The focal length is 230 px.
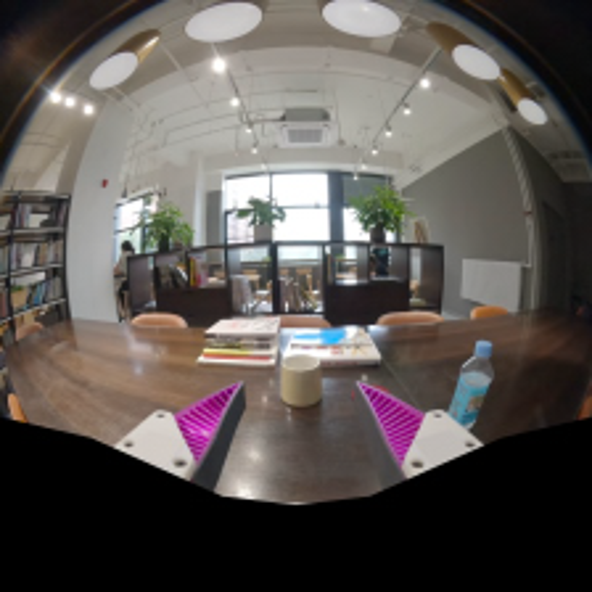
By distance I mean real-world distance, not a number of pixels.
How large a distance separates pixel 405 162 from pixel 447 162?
208.8 centimetres

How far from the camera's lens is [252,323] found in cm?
80.3

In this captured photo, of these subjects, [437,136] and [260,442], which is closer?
[260,442]

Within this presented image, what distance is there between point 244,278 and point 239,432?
1712 mm

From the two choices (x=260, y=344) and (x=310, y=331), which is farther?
(x=310, y=331)

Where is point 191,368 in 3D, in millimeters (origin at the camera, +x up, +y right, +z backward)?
(-215, -307, -604)

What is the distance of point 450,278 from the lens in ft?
12.951

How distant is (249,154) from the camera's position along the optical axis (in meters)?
5.563

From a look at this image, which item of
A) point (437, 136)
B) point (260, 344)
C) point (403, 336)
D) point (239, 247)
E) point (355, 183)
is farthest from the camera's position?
point (355, 183)

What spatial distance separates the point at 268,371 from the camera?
60.7 centimetres

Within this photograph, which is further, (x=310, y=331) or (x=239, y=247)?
(x=239, y=247)

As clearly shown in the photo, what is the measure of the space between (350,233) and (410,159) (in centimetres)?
282.1

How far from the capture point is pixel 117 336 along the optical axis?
82.6 centimetres

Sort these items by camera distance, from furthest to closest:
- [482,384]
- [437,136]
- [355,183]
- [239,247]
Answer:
[355,183] → [437,136] → [239,247] → [482,384]

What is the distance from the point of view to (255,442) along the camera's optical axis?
33.0 centimetres

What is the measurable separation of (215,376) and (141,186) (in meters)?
7.715

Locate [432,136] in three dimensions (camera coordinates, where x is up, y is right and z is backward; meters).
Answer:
(3.395, 2.887, -3.334)

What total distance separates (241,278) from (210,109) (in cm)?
394.1

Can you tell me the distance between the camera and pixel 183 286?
189.2 cm

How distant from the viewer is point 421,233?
1.871m

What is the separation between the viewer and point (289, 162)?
5.530 metres

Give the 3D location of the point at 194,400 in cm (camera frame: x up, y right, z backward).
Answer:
(-23.7, -23.2, -44.7)

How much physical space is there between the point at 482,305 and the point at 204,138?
6.870 meters
